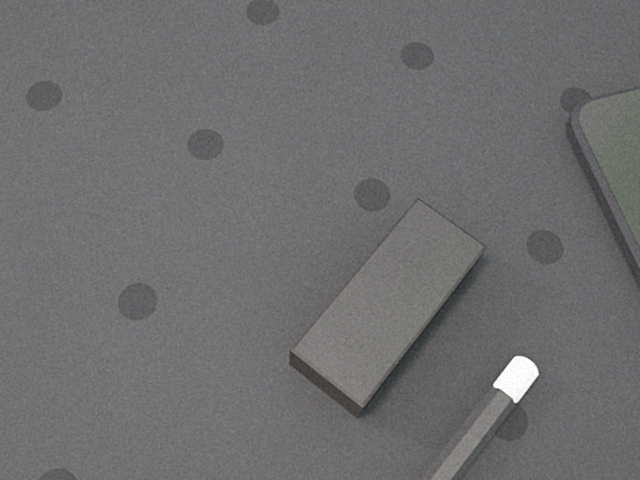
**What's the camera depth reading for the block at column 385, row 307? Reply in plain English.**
The camera depth at the block at column 385, row 307 is 21.3 cm.

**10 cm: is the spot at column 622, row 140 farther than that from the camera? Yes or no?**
yes

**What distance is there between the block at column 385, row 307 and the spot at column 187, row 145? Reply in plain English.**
In the real scene, the block at column 385, row 307 and the spot at column 187, row 145 are separated by 8.4 cm, point to point.

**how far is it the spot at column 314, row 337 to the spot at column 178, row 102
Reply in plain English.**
Taking depth into account, the spot at column 314, row 337 and the spot at column 178, row 102 are 9.4 cm apart.

